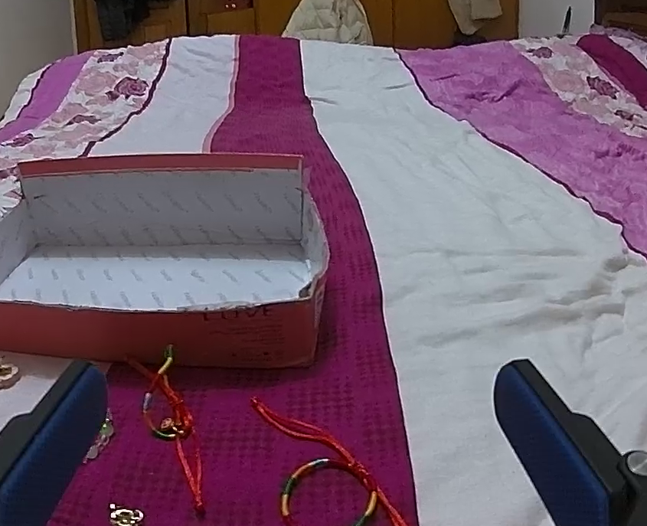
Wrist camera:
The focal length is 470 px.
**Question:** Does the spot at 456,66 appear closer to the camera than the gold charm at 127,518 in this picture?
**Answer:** no

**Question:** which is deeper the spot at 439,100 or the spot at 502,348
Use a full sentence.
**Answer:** Between the spot at 439,100 and the spot at 502,348, the one lying at greater depth is the spot at 439,100.

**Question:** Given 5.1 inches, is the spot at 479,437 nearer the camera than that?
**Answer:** no

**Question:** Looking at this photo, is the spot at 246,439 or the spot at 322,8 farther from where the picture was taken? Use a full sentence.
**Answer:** Of the two, the spot at 246,439 and the spot at 322,8, the farther is the spot at 322,8.

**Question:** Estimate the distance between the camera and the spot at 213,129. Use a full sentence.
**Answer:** The camera sees the spot at 213,129 at a depth of 30.8 inches.

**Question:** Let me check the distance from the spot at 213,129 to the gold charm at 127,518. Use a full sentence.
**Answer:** The real-world distance between the spot at 213,129 and the gold charm at 127,518 is approximately 27.8 inches.

